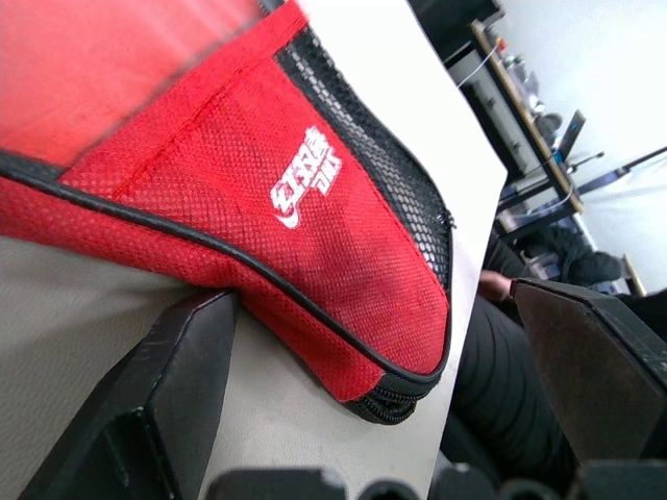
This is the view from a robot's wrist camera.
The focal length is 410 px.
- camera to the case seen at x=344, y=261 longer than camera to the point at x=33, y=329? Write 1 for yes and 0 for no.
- 1
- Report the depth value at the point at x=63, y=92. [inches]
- I'd say 3.3 in.
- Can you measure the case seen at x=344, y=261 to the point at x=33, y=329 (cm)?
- Around 7.5 cm, point to point.
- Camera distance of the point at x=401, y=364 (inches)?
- 4.9 in or so.
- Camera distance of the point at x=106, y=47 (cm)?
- About 9.5 cm.
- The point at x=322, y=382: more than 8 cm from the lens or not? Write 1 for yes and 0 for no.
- 1
